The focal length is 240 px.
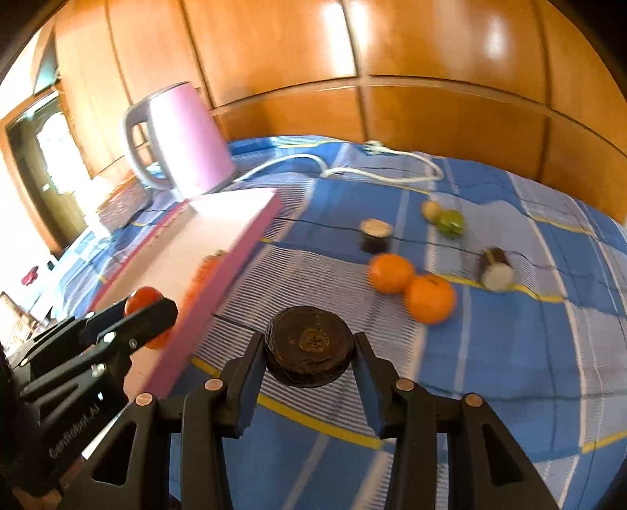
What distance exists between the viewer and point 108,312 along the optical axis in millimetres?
117

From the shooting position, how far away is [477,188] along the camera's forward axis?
0.283 meters

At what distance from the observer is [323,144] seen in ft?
1.465

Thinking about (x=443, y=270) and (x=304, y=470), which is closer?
(x=304, y=470)

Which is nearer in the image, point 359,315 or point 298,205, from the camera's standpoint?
point 359,315

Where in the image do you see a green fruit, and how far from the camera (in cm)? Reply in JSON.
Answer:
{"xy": [450, 223], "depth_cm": 22.2}

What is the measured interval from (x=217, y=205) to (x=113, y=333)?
1.008 ft

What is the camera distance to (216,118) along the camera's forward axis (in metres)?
0.505

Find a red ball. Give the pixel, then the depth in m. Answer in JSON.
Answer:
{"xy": [142, 299], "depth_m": 0.127}

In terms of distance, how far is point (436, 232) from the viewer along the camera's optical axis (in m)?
0.244

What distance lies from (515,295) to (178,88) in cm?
55.7

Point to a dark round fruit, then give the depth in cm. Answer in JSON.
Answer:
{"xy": [310, 345], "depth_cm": 10.3}

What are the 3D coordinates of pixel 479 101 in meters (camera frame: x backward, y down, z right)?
(-0.266, -0.311, 0.309)

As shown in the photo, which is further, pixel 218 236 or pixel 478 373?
pixel 218 236

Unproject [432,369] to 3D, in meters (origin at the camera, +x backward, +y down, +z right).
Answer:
(-0.144, 0.068, 0.088)

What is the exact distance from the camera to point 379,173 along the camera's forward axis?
0.334m

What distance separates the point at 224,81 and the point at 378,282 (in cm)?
57.9

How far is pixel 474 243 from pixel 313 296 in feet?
0.618

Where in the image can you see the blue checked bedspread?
(510, 353)

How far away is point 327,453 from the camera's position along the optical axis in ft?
0.388

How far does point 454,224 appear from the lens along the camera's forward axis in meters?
0.219
